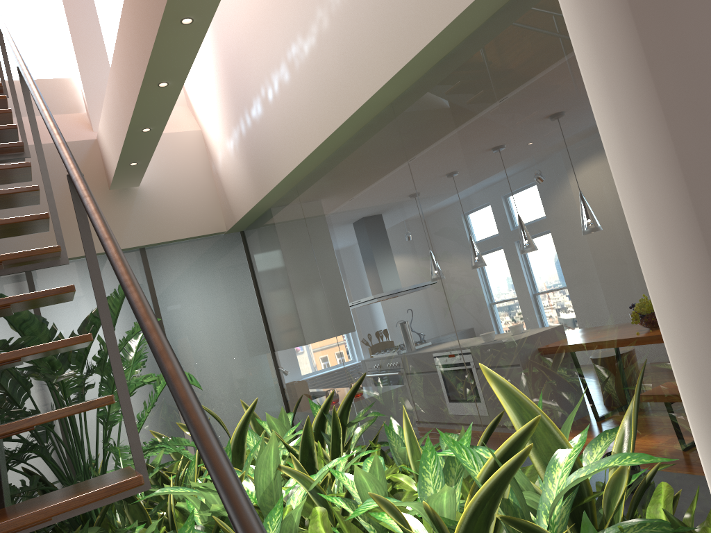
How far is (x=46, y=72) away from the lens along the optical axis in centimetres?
569

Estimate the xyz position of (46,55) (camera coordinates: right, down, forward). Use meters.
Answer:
(-2.87, -1.96, 5.72)

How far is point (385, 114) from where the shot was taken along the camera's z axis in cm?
282

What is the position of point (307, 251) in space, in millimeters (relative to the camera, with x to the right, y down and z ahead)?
(-303, -94, 3860)

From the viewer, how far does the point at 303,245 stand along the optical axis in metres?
3.90

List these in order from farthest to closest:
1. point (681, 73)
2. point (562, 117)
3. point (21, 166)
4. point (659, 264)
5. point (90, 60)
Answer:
point (90, 60), point (21, 166), point (562, 117), point (659, 264), point (681, 73)

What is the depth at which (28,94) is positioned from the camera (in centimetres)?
211

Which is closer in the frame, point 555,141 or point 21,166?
point 555,141

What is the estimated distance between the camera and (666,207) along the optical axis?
0.67 metres

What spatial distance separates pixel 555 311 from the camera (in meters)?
2.15

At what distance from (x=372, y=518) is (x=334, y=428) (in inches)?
30.5

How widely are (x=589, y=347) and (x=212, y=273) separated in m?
3.23

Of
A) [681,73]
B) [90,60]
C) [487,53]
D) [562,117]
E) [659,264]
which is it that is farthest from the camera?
[90,60]

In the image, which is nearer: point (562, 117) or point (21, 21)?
point (562, 117)

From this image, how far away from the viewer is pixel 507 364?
95.4 inches

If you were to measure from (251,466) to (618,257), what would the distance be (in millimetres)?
2373

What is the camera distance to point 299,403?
14.3ft

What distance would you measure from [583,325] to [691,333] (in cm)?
143

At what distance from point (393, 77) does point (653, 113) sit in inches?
75.3

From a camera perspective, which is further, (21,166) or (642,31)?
(21,166)

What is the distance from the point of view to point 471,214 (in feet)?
8.00

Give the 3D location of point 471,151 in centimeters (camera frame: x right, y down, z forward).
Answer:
(44, -44, 237)

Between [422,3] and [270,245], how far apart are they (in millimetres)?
2458
